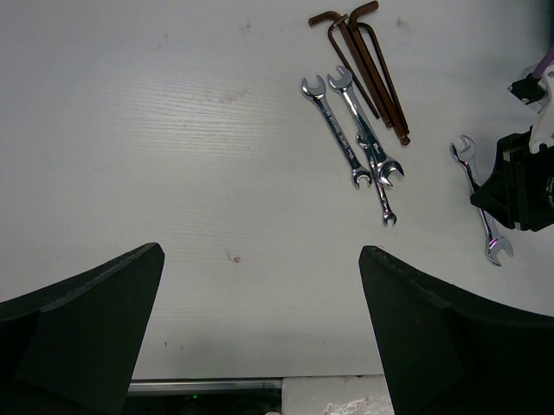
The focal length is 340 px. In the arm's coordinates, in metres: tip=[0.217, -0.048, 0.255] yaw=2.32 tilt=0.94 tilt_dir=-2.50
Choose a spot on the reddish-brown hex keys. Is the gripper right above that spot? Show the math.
Reddish-brown hex keys: at (368, 60)
Going straight down, the gripper lands at: (237, 236)
Offset right in the image ≈ 0.152 m
Offset up in the image ≈ 0.209 m
Image right, in the arm's axes = (cos(yaw), sin(yaw)) = (cos(2.32), sin(2.32)) = (-0.681, 0.732)
Image up, in the arm's axes = (-sin(yaw), cos(yaw)) = (-0.732, -0.681)
Move = offset right × image right + offset up × image up = 0.152 × (-0.681, 0.732) + 0.209 × (-0.732, -0.681) = (-0.257, -0.031) m
Goal = tip + move = (0.217, -0.048) + (-0.257, -0.031) = (-0.040, -0.079) m
Distance to move = √((-0.257)² + (-0.031)²) = 0.259 m
Lined up (within 0.02 m)? 0.259 ≥ 0.02, so no
